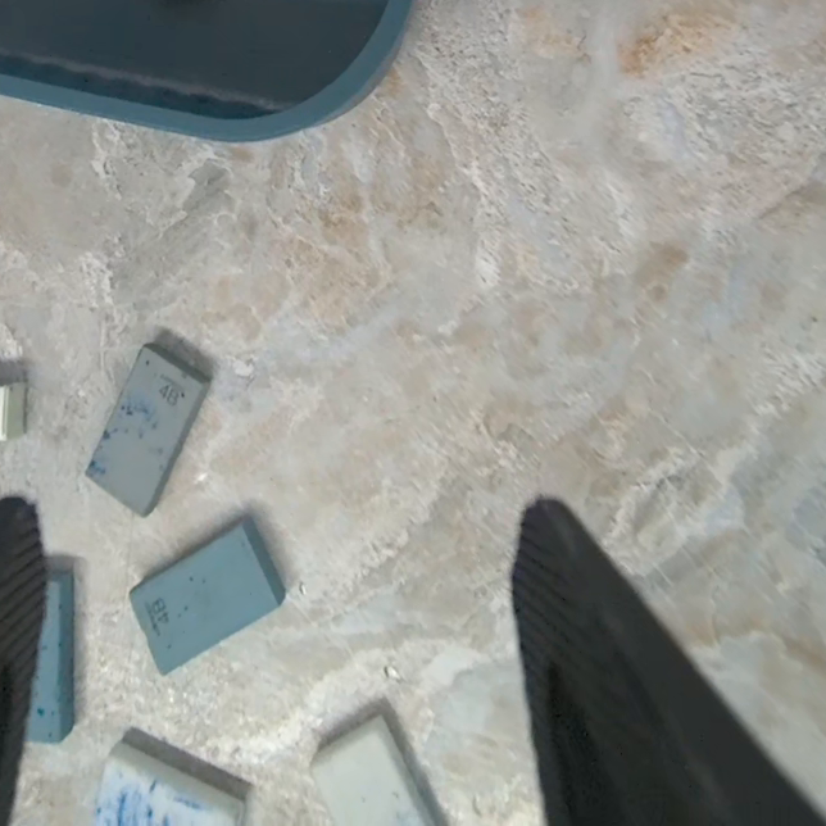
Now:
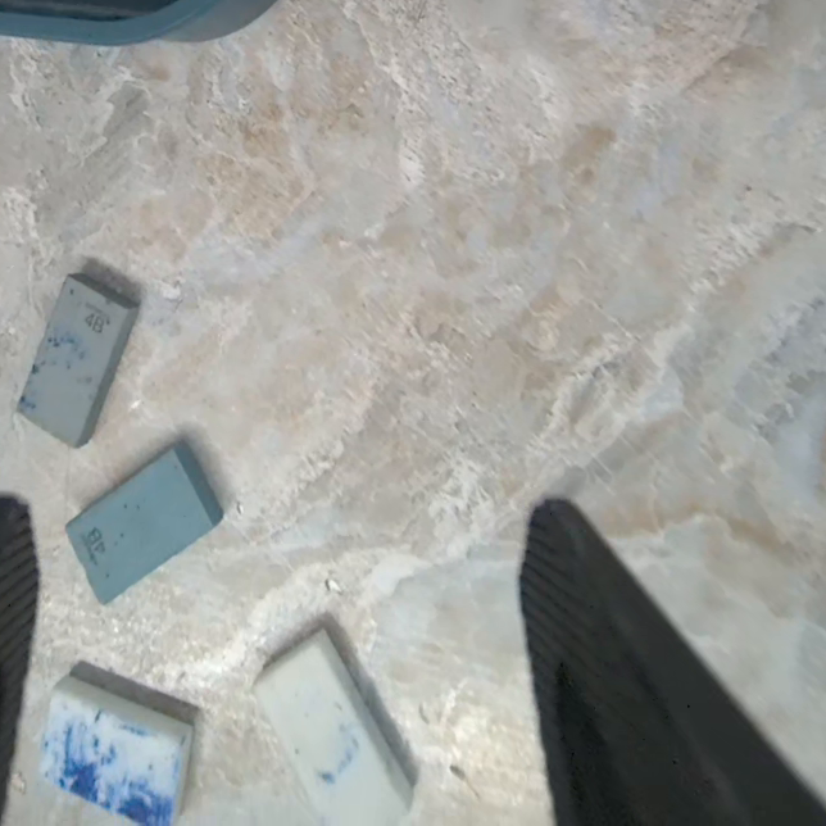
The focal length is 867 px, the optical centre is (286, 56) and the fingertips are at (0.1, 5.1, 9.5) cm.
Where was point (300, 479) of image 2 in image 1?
[364, 564]
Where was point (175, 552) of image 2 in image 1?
[237, 628]
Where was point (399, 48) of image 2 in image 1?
[480, 152]
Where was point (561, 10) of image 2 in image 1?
[639, 132]
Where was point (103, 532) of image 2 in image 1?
[167, 603]
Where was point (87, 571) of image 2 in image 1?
[148, 639]
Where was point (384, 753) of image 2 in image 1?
out of view
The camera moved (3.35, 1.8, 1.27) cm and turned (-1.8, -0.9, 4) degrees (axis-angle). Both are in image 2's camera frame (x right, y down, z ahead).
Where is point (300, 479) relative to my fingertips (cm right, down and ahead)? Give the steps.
In image 1: (364, 564)
Lens distortion: small
With the camera's turn undone = (364, 564) rotated by (1.8, 0.9, -4) degrees = (410, 522)
Shift in x = 410 - 300 = 110 px
Pixels from centre = 410 - 286 = 124 px
Depth = (focal length * move right - pixels from centre * move ahead) / shift = (867 * 3.35 - 124 * 1.27) / 110 = (2904.45 - 157.48) / 110 = 2746.97 / 110 = 25.0 cm
Right of the camera ≈ 0.4 cm
Down from the camera ≈ 11.3 cm
From the fingertips = (right, down, depth) - fingertips = (0.4, 11.3, 25.0) - (0.1, 5.1, 9.5) = (0.3, 6.2, 15.5) cm
Between the fingers? no
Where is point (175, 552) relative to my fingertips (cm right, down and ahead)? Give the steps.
In image 1: (237, 628)
Lens distortion: small
With the camera's turn undone = (237, 628) rotated by (1.8, 0.9, -4) degrees = (290, 591)
Shift in x = 290 - 175 = 115 px
Pixels from centre = 290 - 286 = 4 px
Depth = (focal length * move right - pixels from centre * move ahead) / shift = (867 * 3.35 - 4 * 1.27) / 115 = (2904.45 - 5.08) / 115 = 2899.37 / 115 = 25.2 cm
Right of the camera ≈ -3.2 cm
Down from the camera ≈ 13.5 cm
From the fingertips = (right, down, depth) - fingertips = (-3.2, 13.5, 25.2) - (0.1, 5.1, 9.5) = (-3.3, 8.4, 15.7) cm
Between the fingers? no
